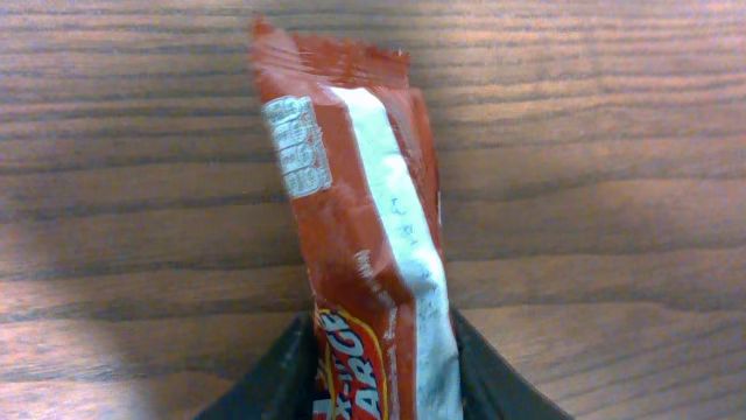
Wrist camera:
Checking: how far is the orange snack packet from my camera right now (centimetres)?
approximately 7.5 cm
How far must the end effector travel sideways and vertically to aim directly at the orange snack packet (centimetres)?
left by 0.5 cm, up by 5.8 cm
